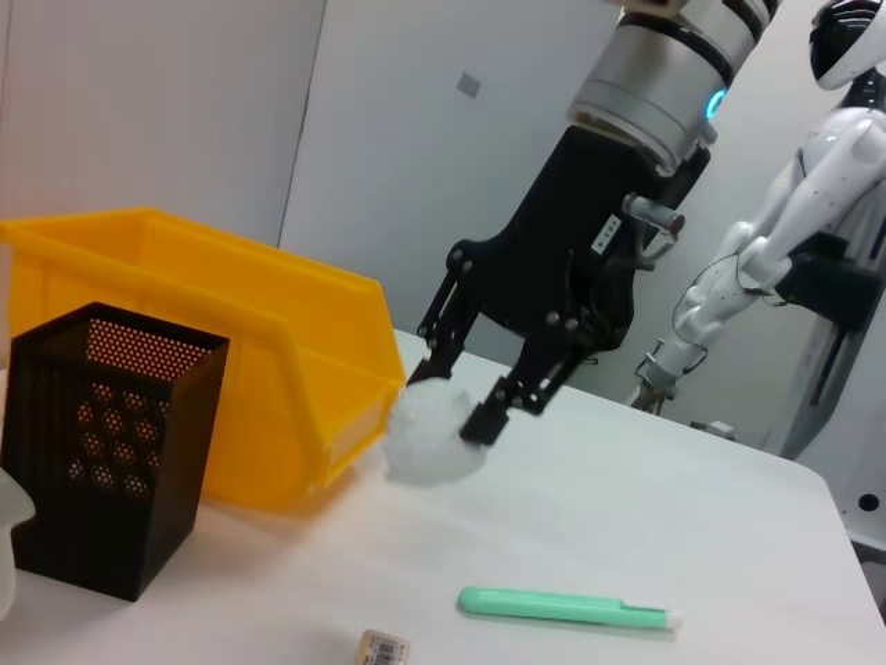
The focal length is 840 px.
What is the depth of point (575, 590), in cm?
48.5
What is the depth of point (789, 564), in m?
0.590
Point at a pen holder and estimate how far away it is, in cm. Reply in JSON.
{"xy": [112, 394], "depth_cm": 35.6}
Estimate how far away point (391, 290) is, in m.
1.058
